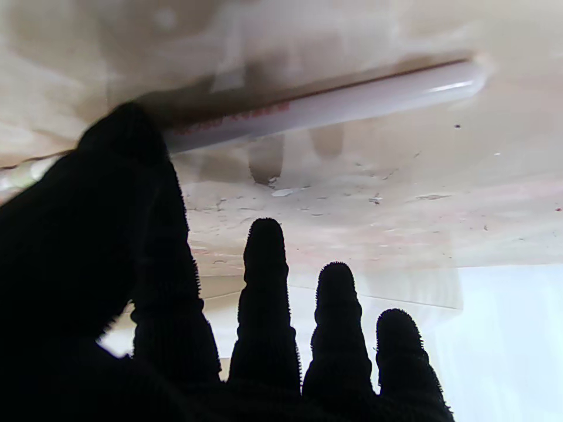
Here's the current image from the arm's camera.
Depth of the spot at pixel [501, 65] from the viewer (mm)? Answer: about 79 mm
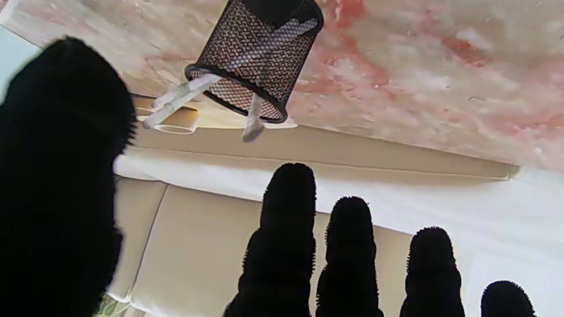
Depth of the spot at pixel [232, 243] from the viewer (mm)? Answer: about 636 mm
